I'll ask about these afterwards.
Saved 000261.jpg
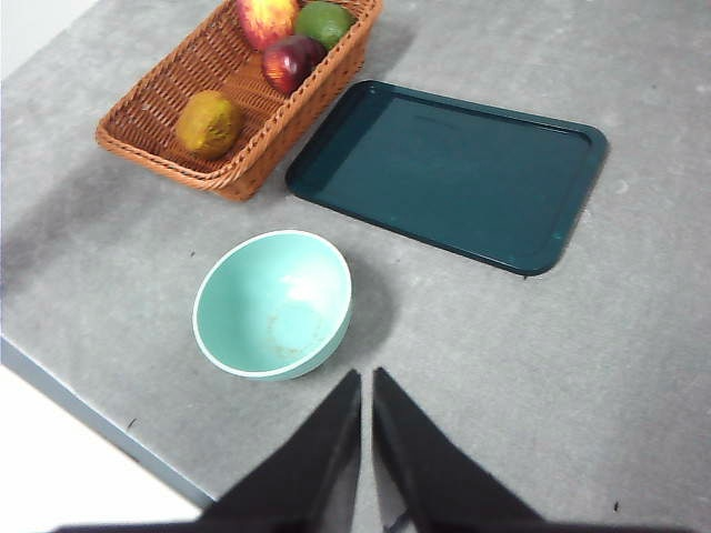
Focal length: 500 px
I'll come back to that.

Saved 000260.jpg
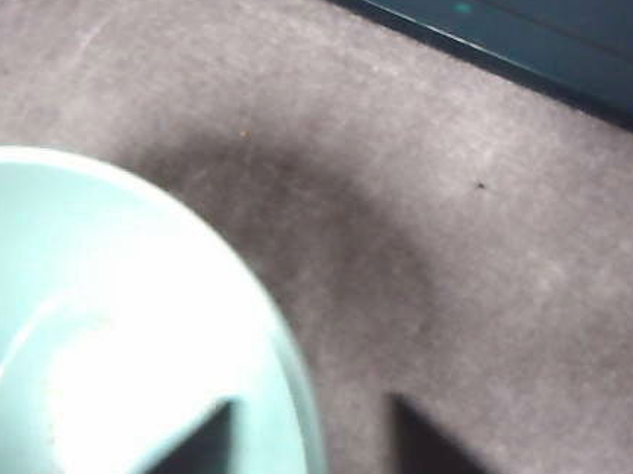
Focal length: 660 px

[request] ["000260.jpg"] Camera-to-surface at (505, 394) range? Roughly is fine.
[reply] Around 15 cm.
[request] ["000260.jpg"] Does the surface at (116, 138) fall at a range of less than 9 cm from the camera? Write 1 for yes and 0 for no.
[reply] 0
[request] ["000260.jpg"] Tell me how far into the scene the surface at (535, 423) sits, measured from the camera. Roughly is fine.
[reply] Somewhere near 15 cm.
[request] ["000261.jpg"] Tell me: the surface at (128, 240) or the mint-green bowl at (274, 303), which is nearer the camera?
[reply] The mint-green bowl at (274, 303) is closer.
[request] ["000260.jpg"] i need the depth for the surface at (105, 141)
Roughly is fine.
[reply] Close to 17 cm.
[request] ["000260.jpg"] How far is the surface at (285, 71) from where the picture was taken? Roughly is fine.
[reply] Approximately 17 cm.
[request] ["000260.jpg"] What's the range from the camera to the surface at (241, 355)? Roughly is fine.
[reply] 15 cm from the camera.
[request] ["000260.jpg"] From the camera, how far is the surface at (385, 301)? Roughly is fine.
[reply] 16 cm or so.
